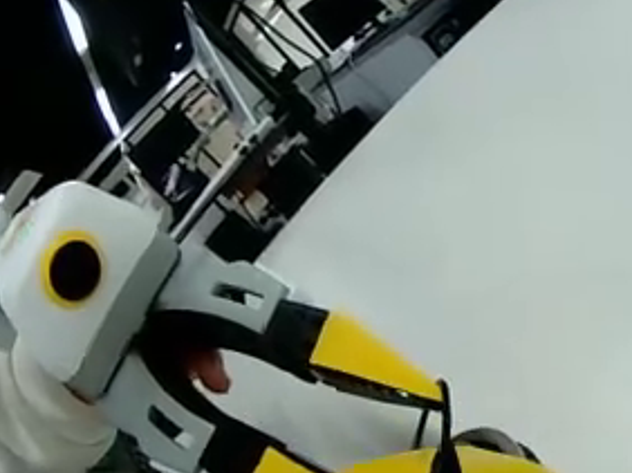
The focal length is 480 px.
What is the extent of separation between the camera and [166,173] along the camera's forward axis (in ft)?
12.804

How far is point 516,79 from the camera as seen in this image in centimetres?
40.0

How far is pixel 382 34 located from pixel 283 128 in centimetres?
175.4

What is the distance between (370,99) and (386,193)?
2.241 m

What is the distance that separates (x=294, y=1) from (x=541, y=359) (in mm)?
5687

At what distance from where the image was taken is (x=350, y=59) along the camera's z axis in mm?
2460

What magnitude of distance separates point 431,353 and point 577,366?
84 mm

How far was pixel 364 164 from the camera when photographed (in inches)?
22.40

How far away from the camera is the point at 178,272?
0.200 metres

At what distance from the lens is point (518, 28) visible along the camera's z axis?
53.2 centimetres

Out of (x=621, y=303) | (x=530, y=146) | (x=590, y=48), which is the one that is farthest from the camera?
(x=590, y=48)

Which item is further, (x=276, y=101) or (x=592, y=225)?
(x=276, y=101)

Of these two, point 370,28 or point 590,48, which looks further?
point 370,28

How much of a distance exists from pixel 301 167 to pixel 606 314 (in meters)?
3.733

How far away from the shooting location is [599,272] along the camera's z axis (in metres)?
0.169

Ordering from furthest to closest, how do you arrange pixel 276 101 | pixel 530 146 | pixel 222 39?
pixel 276 101 > pixel 222 39 > pixel 530 146

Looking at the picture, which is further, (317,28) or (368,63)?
(317,28)

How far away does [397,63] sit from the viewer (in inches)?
87.06

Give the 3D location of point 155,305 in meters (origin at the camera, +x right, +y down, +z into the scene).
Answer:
(-0.068, 0.029, 0.191)

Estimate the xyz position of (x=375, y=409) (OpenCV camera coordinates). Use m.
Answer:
(0.027, 0.086, 0.224)

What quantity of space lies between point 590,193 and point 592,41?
218 mm

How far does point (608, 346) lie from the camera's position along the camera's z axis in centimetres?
14.2

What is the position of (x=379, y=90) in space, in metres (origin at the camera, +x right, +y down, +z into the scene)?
(0.324, -0.783, 2.457)
